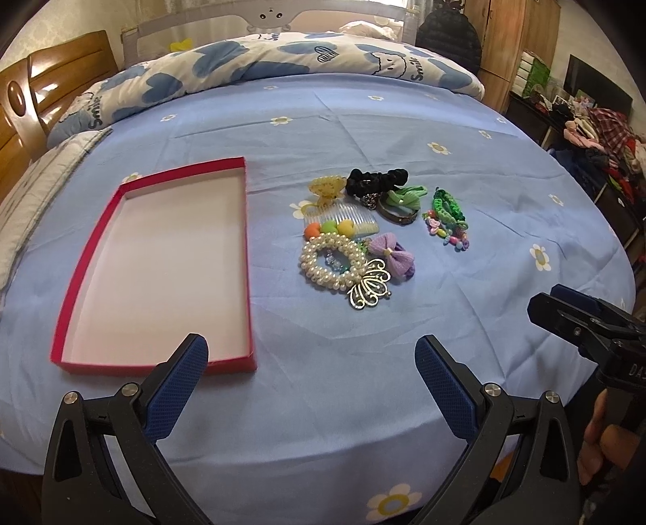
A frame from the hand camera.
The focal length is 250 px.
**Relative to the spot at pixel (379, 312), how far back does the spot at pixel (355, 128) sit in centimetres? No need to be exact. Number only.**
24

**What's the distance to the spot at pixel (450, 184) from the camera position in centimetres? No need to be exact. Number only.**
34

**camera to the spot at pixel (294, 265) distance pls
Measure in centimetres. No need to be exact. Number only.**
24

